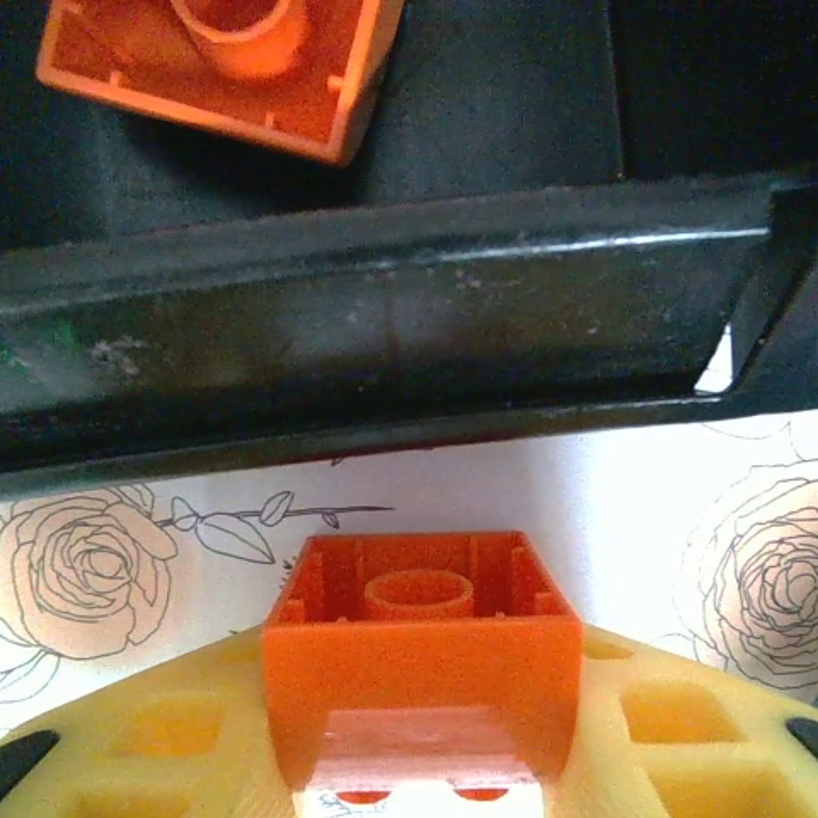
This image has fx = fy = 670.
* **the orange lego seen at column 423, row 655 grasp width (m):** 0.032
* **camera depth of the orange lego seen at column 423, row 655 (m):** 0.066
